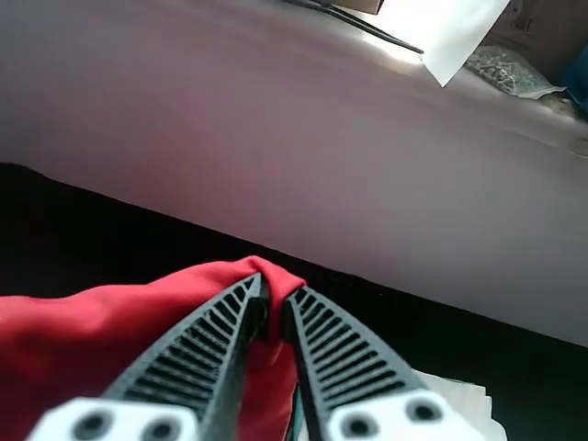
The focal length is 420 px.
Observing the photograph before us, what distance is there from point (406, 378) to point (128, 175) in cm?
46.7

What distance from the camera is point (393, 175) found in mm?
418

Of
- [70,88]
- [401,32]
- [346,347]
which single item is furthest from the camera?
[70,88]

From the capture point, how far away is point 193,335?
4.08 inches

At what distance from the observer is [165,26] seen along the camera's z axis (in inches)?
14.38

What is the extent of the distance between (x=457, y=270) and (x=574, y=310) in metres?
0.15

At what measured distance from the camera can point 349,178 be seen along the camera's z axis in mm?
434

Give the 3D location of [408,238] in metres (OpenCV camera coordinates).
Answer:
(0.133, 0.026, 0.469)

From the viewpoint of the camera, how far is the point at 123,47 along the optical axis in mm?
389

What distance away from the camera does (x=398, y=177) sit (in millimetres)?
419

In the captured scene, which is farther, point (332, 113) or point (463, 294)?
point (463, 294)

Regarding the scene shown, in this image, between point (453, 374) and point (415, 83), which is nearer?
point (415, 83)

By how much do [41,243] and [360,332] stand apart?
17.91 inches

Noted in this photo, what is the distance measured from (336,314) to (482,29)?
0.780 feet

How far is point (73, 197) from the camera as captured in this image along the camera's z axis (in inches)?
20.43

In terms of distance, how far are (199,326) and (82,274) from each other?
1.266ft

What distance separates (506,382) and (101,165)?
1.720ft

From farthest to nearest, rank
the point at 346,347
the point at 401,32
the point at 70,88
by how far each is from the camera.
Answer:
the point at 70,88 → the point at 401,32 → the point at 346,347

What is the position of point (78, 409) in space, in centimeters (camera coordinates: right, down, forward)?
(-3.8, 3.5, 7.6)

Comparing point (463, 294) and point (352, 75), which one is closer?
point (352, 75)

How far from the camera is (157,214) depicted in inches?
20.92

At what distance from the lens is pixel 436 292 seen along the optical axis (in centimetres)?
51.6

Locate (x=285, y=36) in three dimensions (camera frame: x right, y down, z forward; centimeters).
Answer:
(-0.4, -14.8, 34.6)
